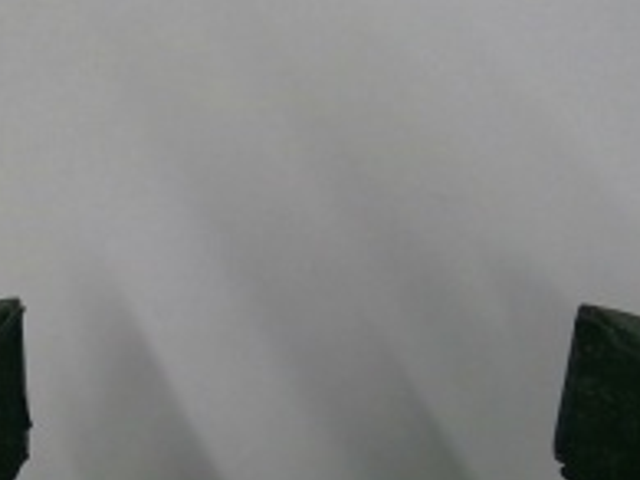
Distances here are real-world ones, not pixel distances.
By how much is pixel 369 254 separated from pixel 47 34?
0.088 m

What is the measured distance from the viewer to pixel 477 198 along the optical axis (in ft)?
0.480

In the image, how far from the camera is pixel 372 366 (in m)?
0.131

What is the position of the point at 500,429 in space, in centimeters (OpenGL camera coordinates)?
(3.1, -3.3, -12.8)

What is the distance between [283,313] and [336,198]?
26 mm

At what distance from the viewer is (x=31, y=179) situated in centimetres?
14.2

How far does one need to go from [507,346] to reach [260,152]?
0.199 ft

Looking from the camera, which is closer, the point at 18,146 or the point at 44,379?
the point at 44,379

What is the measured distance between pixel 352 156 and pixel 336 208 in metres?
0.013

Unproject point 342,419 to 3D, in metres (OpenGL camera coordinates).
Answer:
(0.004, -0.032, -0.126)

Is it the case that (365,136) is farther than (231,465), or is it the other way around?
(365,136)

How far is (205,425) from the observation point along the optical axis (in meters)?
0.124

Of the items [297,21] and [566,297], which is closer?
[566,297]

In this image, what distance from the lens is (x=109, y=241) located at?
13.7 cm

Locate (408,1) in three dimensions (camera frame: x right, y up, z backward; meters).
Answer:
(0.019, 0.053, -0.167)

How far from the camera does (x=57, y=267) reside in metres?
0.134

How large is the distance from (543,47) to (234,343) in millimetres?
93

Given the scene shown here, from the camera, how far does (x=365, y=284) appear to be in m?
0.137

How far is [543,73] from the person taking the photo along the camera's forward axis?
16.0 centimetres

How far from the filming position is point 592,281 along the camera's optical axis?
0.462 feet
